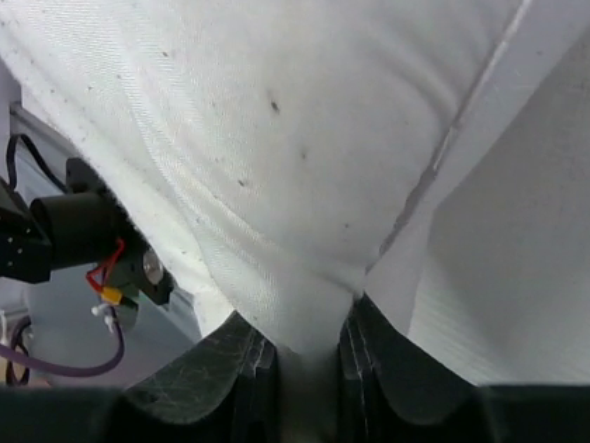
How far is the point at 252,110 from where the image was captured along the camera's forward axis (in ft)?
0.305

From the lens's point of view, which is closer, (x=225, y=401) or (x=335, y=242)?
(x=225, y=401)

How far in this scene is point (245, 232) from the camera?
0.099m

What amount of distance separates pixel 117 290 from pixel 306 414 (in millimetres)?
418

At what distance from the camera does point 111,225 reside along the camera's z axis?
0.472 m

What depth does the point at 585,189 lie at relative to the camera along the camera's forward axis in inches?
7.54

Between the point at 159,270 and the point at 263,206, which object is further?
the point at 159,270

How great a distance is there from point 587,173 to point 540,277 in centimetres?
4.5

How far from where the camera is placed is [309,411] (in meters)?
0.109

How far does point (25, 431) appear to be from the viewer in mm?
31

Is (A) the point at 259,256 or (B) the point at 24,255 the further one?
(B) the point at 24,255

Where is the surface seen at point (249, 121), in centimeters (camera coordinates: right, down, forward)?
(-0.8, -1.7, 9.4)

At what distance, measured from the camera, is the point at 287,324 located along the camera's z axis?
0.101 m

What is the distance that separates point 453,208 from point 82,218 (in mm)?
332

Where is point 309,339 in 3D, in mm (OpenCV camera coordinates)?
(3, 22, 102)

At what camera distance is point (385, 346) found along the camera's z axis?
0.307 ft

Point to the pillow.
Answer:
(287, 68)
